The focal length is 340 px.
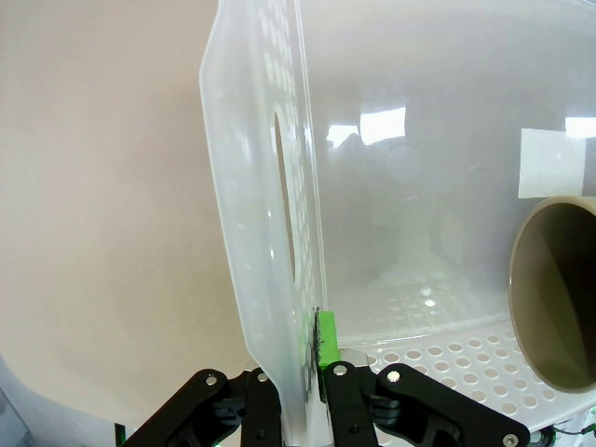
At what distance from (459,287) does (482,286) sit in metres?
0.017

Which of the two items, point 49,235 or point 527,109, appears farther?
point 49,235

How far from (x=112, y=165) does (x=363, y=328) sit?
0.184m

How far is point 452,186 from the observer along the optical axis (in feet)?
0.527

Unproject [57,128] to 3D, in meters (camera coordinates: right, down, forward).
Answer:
(-0.159, -0.066, 0.177)

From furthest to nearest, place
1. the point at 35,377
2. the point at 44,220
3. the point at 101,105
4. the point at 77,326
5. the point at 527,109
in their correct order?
the point at 35,377 → the point at 77,326 → the point at 44,220 → the point at 101,105 → the point at 527,109

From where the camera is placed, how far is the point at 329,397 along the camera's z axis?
0.088m

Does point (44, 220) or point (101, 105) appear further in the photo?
point (44, 220)

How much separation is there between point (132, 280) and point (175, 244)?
49 mm

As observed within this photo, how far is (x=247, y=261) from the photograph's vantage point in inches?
2.96

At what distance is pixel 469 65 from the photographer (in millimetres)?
137

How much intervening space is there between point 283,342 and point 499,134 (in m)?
0.148

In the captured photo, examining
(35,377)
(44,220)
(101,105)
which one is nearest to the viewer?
(101,105)

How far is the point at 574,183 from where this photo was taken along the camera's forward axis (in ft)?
0.500

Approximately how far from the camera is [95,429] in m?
0.309

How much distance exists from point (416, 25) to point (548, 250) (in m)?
0.143

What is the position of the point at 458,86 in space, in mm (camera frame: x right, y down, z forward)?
(79, -69, 142)

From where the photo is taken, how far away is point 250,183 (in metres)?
0.071

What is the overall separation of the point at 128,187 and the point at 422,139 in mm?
167

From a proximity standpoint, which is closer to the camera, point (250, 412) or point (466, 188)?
point (250, 412)

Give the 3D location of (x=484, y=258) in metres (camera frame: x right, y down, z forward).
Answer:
(0.109, 0.017, 0.175)

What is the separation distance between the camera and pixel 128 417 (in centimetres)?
27.9

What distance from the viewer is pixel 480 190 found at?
0.526 ft
